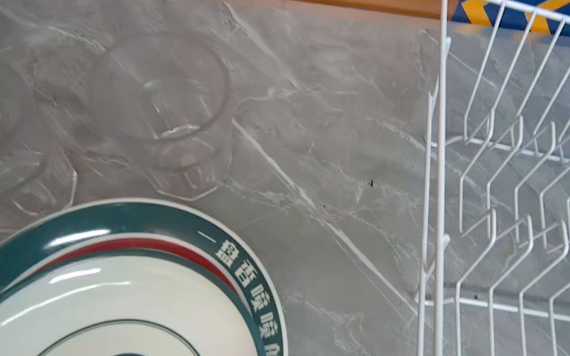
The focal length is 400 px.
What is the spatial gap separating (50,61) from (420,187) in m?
0.336

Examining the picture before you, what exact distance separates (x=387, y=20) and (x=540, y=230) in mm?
267

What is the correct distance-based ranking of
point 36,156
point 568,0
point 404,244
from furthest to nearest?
1. point 568,0
2. point 36,156
3. point 404,244

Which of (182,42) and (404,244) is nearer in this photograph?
(404,244)

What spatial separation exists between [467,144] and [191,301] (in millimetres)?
281

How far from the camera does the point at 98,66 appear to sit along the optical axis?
0.406 m

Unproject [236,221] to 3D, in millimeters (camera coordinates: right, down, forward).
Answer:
(-35, 34, 337)

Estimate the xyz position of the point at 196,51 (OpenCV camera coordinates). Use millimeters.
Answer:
(-77, -108, 420)

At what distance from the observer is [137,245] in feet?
0.948

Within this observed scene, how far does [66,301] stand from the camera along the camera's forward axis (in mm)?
274

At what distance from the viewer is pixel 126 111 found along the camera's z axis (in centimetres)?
38.5

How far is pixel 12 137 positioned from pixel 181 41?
15.6 centimetres

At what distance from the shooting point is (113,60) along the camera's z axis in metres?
0.411

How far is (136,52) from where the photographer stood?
417 mm

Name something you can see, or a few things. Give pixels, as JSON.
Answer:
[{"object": "dish rack", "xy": [439, 180]}]

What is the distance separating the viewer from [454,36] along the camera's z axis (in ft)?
1.461

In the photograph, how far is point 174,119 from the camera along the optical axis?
383 mm

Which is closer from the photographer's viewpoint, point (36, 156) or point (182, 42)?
point (36, 156)
